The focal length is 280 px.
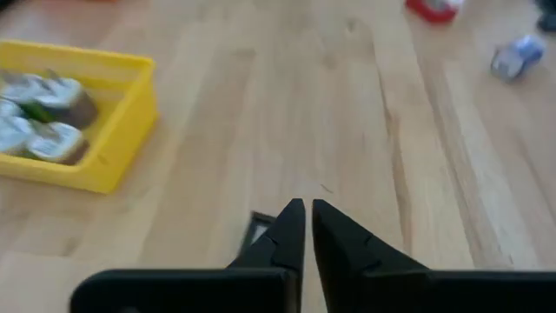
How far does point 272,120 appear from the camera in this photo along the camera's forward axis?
0.877ft

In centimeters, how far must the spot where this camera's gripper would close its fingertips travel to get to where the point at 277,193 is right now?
11.6

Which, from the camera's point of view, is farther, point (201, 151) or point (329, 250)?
point (201, 151)

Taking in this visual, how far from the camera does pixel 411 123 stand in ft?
0.872

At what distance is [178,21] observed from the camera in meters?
0.362

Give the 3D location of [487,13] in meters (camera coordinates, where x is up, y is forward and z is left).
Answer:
(0.196, 0.374, -0.279)

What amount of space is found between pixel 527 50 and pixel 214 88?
0.319 meters

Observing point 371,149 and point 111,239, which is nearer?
point 111,239

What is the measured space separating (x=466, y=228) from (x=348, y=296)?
190 mm

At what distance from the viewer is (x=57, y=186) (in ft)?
0.745

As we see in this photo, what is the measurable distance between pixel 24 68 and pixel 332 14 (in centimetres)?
34.0

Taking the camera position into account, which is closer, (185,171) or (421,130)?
(185,171)

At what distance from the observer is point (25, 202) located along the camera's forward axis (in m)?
0.219

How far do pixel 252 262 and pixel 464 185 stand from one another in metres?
0.230

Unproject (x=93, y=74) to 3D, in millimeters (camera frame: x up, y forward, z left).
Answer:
(76, 247, 165)

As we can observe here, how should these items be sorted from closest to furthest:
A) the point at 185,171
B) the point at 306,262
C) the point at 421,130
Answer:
the point at 306,262 → the point at 185,171 → the point at 421,130

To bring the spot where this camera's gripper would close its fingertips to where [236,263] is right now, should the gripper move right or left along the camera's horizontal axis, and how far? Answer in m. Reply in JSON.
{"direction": "left", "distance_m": 0.019}

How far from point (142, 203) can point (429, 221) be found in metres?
0.221

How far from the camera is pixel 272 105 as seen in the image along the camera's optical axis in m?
0.278

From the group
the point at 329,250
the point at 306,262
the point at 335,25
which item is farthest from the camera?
the point at 335,25

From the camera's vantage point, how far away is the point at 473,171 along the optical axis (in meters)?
0.236

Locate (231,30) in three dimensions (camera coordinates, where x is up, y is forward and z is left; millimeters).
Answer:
(161, 350, 61)

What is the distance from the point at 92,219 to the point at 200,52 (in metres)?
0.210

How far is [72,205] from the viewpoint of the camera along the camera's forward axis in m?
0.218

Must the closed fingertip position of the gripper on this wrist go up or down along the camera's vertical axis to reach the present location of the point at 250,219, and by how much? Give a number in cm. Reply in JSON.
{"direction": "down", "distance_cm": 2.6}

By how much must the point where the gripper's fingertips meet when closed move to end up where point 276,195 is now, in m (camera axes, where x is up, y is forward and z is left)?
(-0.009, 0.115, 0.013)

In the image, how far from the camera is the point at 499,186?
22.8cm
